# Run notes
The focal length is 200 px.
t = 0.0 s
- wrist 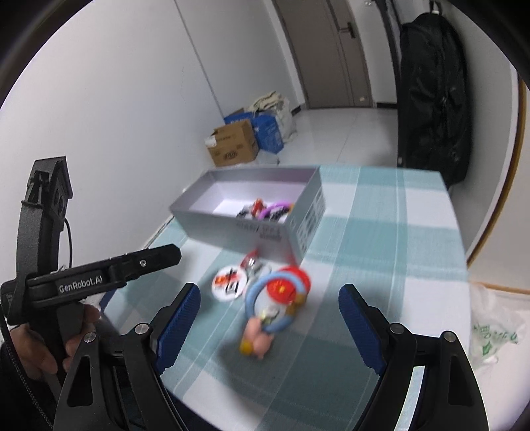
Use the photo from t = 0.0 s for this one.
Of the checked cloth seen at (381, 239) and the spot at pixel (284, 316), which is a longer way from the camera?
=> As for the checked cloth seen at (381, 239) and the spot at pixel (284, 316), the farther away is the checked cloth seen at (381, 239).
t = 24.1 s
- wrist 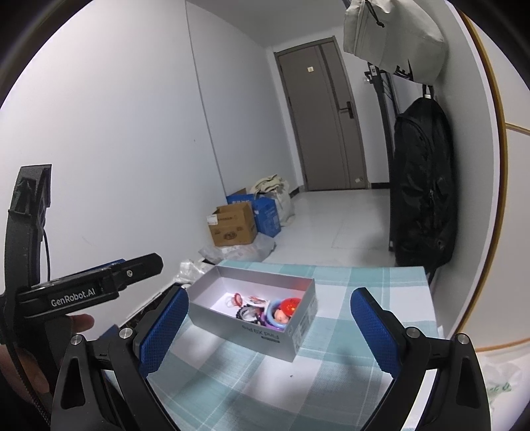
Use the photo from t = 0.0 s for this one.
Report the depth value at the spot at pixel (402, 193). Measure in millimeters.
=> Relative to the camera, the spot at pixel (402, 193) sits at a depth of 231 mm.
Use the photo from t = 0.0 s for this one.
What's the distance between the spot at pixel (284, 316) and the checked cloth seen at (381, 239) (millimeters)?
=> Measured point to point, the spot at pixel (284, 316) and the checked cloth seen at (381, 239) are 128 mm apart.
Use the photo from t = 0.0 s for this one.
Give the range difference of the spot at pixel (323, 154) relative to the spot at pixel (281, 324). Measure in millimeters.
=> The extra depth of the spot at pixel (323, 154) over the spot at pixel (281, 324) is 1088 mm.
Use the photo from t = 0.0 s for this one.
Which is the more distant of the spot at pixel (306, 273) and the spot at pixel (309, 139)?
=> Of the two, the spot at pixel (306, 273) and the spot at pixel (309, 139), the farther is the spot at pixel (309, 139).
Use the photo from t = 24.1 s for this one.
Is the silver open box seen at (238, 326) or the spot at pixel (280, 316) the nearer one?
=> Between the silver open box seen at (238, 326) and the spot at pixel (280, 316), the one more in the foreground is the silver open box seen at (238, 326).
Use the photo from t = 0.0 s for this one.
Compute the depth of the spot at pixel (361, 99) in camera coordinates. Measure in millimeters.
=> The estimated depth of the spot at pixel (361, 99) from the camera is 1810 mm.
